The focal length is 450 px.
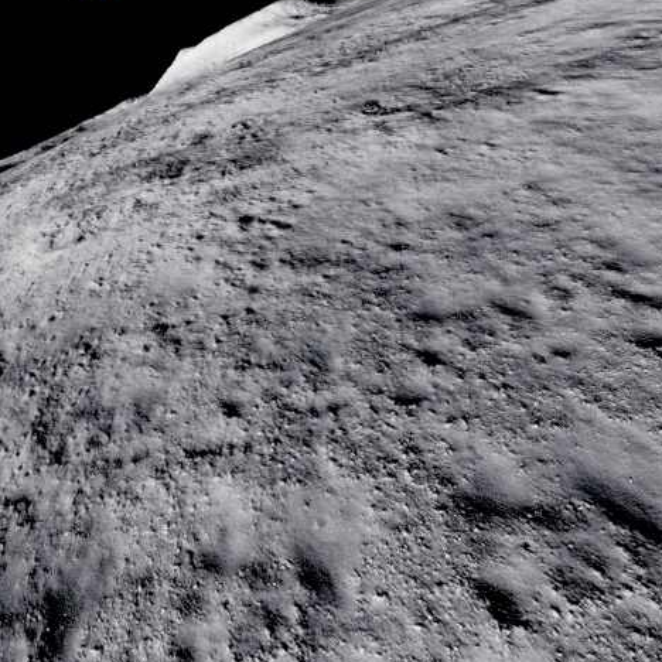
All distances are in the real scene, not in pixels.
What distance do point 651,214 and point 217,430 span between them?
33.8ft

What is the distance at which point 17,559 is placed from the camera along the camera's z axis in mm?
8595

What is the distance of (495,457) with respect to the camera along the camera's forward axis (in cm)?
681

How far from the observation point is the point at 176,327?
12546 millimetres

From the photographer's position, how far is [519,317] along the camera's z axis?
860 cm

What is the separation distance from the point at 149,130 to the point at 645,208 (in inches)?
1767

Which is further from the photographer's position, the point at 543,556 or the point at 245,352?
the point at 245,352

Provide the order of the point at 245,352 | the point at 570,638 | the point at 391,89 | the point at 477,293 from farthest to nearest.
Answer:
1. the point at 391,89
2. the point at 245,352
3. the point at 477,293
4. the point at 570,638

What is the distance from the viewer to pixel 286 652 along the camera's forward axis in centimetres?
598

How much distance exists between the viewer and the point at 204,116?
122ft

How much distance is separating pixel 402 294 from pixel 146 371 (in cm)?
657

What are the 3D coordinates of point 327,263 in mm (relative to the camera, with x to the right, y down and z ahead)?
(-76, -1885, 12270)

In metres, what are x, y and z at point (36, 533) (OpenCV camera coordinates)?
(-5.38, 3.66, 8.88)

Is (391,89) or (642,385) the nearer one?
(642,385)

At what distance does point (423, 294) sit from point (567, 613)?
6.24 meters

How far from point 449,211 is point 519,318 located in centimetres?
476

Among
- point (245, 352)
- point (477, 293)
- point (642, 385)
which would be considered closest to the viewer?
point (642, 385)

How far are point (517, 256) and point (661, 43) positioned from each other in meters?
13.7

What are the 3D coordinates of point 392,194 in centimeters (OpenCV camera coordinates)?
(198, -439, 1401)

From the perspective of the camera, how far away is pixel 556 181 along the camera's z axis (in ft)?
37.9

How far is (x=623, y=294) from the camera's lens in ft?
26.9

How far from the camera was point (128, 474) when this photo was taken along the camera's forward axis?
9.16m

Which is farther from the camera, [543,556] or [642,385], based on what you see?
[642,385]
